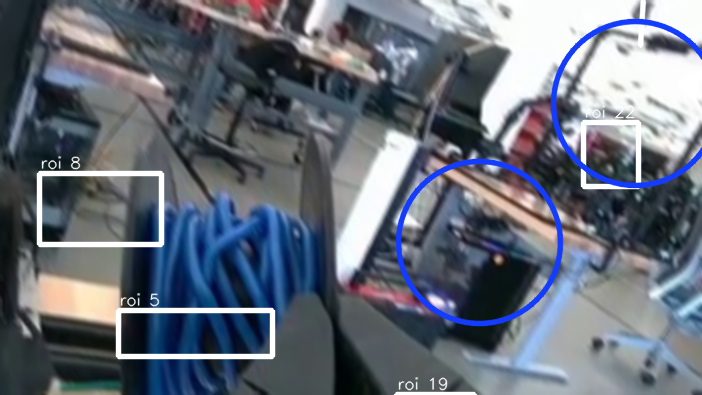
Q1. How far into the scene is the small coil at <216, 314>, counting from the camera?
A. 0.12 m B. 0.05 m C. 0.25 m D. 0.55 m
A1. A.

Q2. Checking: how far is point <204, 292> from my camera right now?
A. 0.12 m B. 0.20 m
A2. A.

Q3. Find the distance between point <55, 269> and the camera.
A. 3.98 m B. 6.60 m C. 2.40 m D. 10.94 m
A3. C.

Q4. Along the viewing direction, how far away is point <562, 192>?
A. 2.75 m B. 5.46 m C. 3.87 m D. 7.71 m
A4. C.

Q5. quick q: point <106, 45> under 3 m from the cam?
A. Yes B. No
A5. A.

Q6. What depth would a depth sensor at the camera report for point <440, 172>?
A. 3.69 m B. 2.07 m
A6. A.

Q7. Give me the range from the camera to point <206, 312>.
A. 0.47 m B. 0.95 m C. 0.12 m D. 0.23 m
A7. C.

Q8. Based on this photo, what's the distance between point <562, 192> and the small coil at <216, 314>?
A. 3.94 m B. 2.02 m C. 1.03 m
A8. A.

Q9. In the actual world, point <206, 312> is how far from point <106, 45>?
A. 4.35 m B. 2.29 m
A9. B.

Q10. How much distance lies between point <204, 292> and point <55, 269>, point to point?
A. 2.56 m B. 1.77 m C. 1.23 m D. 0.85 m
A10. A.

